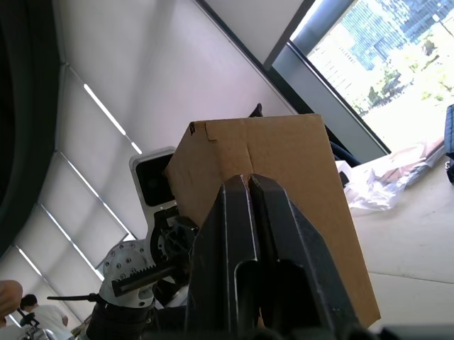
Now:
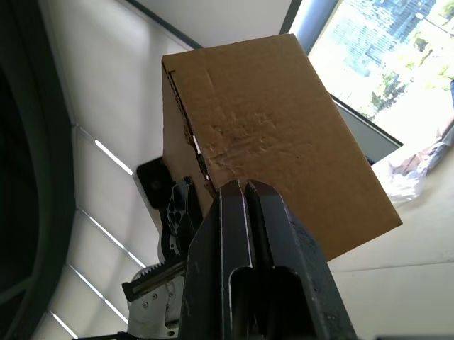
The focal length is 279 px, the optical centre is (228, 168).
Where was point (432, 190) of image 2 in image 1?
[405, 206]
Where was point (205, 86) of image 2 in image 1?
moved
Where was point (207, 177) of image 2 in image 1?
moved
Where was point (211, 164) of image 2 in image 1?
moved
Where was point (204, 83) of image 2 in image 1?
moved
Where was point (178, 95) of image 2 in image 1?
moved
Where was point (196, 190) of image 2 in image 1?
moved
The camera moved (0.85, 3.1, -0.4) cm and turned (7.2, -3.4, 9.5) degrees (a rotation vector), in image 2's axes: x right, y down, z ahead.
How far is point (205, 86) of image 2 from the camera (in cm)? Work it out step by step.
Same point in image 1: it moved, so can't triangulate
Estimated depth ≈ 12.5 cm
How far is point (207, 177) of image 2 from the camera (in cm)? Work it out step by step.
Same point in image 1: it moved, so can't triangulate
Estimated depth ≈ 11.9 cm
